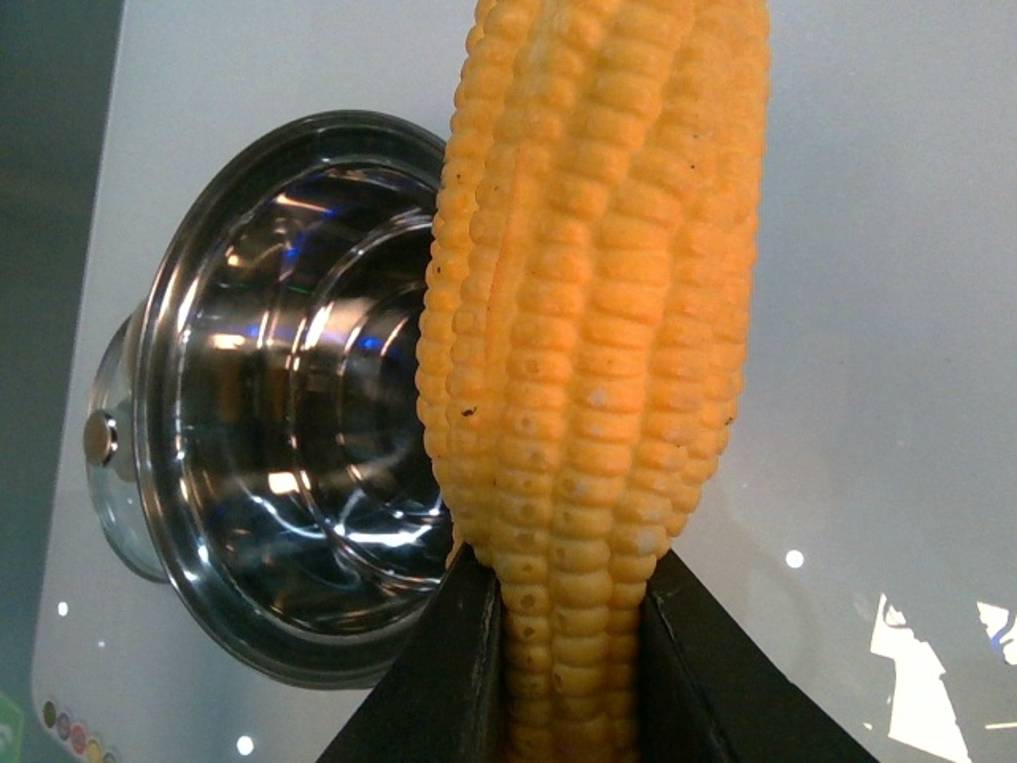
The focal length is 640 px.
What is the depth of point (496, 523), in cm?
7.9
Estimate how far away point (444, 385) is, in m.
0.08
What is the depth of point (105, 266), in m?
0.59
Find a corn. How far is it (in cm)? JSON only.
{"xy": [588, 352], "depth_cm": 7.5}
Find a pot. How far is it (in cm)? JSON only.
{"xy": [177, 383], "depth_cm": 33.1}
